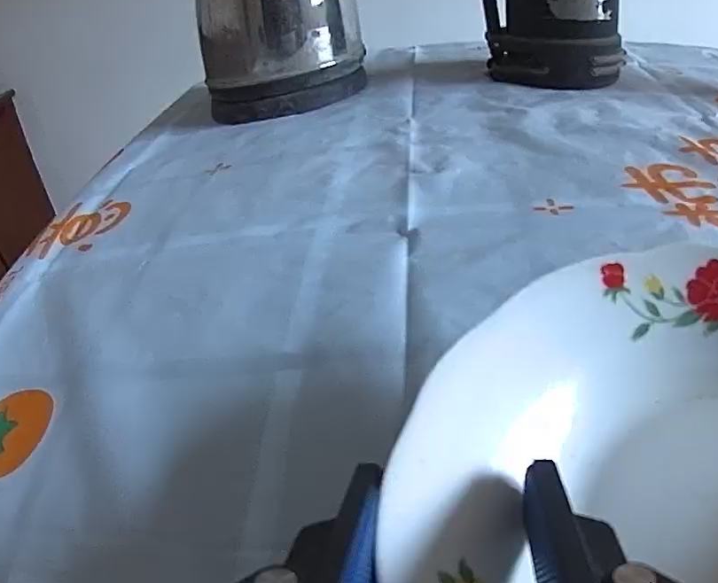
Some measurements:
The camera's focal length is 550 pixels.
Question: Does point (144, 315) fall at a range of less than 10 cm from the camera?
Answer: no

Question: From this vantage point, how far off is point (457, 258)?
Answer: Approximately 24.8 cm.

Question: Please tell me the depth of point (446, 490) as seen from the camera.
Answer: The camera is 11.6 cm from point (446, 490).

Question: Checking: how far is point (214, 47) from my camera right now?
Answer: 46.0 cm from the camera.

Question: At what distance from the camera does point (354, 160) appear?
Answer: 35.8 cm.

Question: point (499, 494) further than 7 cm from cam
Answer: yes

